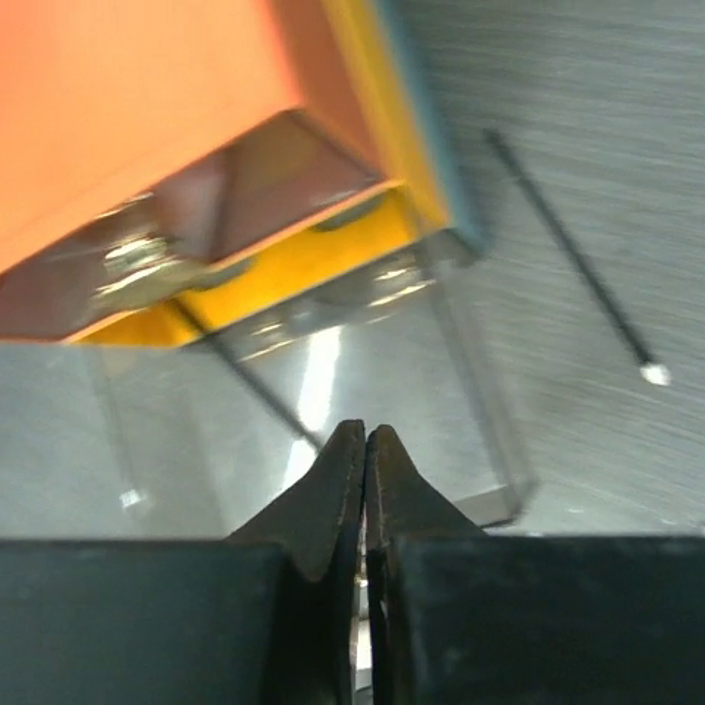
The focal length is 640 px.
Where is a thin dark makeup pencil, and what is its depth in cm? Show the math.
Location: (654, 370)
Opposite edges: (485, 130), (664, 385)
Apparent size = √((664 − 485)² + (385 − 130)²) = 312 px
True size ≈ 16.9 cm
Depth = focal length × true size / apparent size = 640 × 16.9 / 312 = 34.7 cm
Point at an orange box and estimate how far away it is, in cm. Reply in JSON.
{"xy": [43, 109], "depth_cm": 18.5}
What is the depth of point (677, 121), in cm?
32.0
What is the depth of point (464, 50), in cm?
36.2
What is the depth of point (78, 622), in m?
0.031
